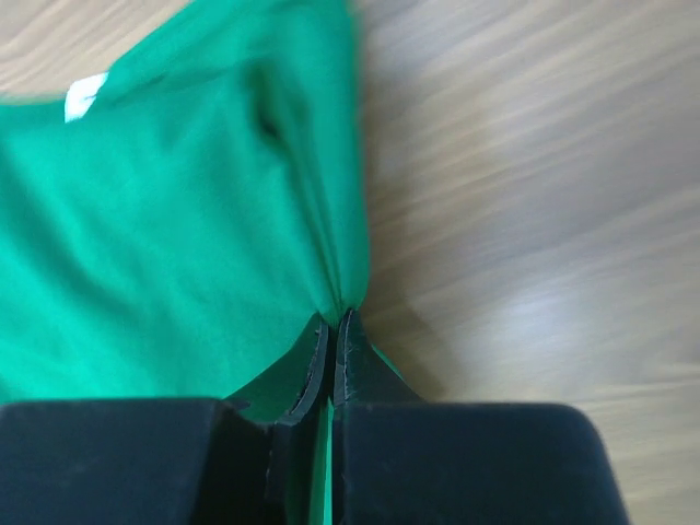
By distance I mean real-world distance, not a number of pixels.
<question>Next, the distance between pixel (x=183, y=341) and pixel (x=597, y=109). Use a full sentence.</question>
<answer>Going straight from pixel (x=183, y=341) to pixel (x=597, y=109) covers 18.9 cm.</answer>
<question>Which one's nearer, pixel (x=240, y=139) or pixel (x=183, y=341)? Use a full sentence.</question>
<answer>Looking at pixel (x=240, y=139) and pixel (x=183, y=341), the camera sits closer to pixel (x=240, y=139).</answer>
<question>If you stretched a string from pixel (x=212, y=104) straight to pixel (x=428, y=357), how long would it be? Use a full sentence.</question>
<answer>The estimated distance from pixel (x=428, y=357) to pixel (x=212, y=104) is 13.1 cm.</answer>
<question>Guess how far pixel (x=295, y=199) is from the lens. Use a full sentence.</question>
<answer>The z-distance from the camera to pixel (x=295, y=199) is 16.1 cm.</answer>
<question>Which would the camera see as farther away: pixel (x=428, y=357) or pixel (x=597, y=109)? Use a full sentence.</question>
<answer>In terms of distance to the camera, between pixel (x=428, y=357) and pixel (x=597, y=109) the larger belongs to pixel (x=428, y=357).</answer>
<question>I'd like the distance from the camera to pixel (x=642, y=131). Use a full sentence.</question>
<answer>The z-distance from the camera to pixel (x=642, y=131) is 14.6 cm.</answer>
